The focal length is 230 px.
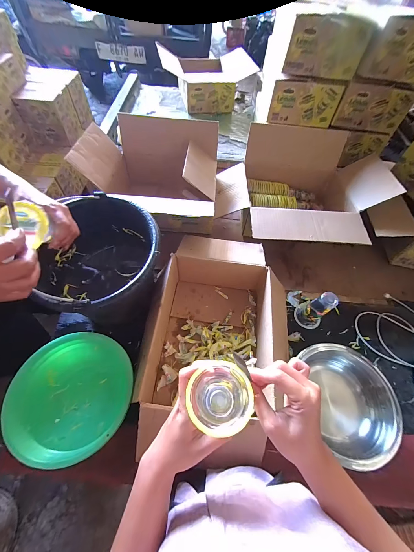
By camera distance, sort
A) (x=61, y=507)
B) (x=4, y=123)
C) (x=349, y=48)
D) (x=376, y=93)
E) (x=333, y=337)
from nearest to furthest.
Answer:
(x=333, y=337)
(x=349, y=48)
(x=376, y=93)
(x=61, y=507)
(x=4, y=123)

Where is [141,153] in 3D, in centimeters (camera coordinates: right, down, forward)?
(-23.2, -43.9, 83.5)

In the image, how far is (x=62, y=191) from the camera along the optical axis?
147.5 cm

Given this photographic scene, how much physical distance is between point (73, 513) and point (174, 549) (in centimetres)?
107.9

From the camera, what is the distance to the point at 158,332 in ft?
1.638

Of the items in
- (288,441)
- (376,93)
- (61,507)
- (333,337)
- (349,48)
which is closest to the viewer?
(288,441)

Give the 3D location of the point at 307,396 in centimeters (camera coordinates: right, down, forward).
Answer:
(10.1, 12.2, 23.5)

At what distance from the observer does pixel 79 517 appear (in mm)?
909

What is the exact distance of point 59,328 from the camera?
24.09 inches

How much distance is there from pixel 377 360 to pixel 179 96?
1.540m

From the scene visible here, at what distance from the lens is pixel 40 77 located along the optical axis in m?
1.507

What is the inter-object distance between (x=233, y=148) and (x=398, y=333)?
3.035ft

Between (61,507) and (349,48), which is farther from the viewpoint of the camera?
(61,507)

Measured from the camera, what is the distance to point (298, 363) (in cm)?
29.1

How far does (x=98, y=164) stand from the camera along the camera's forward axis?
0.698 metres

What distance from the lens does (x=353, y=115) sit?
84.7 cm

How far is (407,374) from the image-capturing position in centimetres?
58.6

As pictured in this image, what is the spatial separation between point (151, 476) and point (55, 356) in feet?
1.202

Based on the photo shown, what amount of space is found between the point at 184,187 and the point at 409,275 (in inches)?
32.54

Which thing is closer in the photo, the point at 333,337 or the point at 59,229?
the point at 59,229

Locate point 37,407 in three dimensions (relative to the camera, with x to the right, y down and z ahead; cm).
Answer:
(-33.7, 26.3, 46.6)

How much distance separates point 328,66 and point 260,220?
0.574 m

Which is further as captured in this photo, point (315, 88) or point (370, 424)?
point (315, 88)
